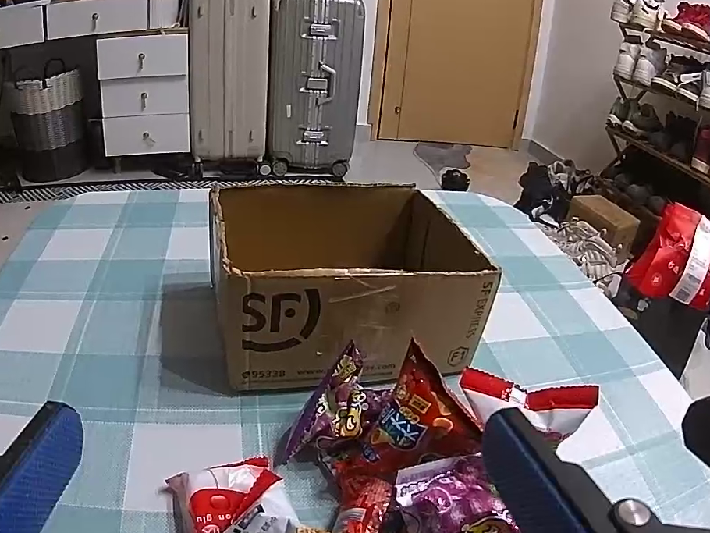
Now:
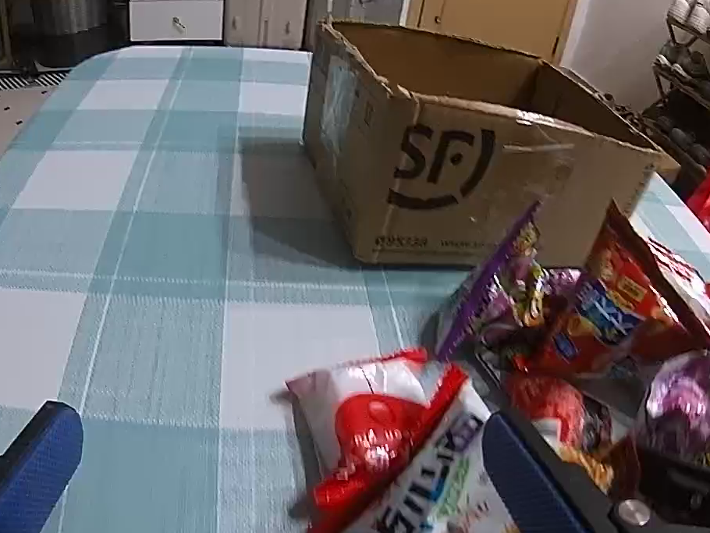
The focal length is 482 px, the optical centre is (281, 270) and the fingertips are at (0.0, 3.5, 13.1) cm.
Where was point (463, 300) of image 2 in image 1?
[300, 418]
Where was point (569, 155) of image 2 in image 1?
[393, 294]
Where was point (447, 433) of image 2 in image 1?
[244, 516]
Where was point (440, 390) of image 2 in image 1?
[254, 488]
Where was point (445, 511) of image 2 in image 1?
out of view
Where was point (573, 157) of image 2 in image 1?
[398, 294]
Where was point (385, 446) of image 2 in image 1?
[217, 524]
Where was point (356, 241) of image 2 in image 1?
[230, 376]
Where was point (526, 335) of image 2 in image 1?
[352, 442]
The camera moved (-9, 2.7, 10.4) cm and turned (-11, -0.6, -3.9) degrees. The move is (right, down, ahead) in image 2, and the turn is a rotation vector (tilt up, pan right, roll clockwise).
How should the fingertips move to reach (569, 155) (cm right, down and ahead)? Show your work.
In image 1: (393, 294)
Lens distortion: too large to triangulate
Estimated depth ≈ 25.6 cm
Right of the camera ≈ 18.0 cm
Down from the camera ≈ -7.2 cm
From the fingertips = (right, down, depth) - fingertips = (18.0, -7.2, 25.6) - (0.0, 3.5, 13.1) = (18.0, -10.7, 12.5) cm
Is that point where the fingertips would close? no
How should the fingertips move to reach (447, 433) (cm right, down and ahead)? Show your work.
In image 1: (244, 516)
Lens distortion: too large to triangulate
Estimated depth ≈ 16.9 cm
Right of the camera ≈ 6.3 cm
Down from the camera ≈ 6.2 cm
From the fingertips = (right, down, depth) - fingertips = (6.3, 6.2, 16.9) - (0.0, 3.5, 13.1) = (6.3, 2.7, 3.8) cm
Is that point where the fingertips would close? no
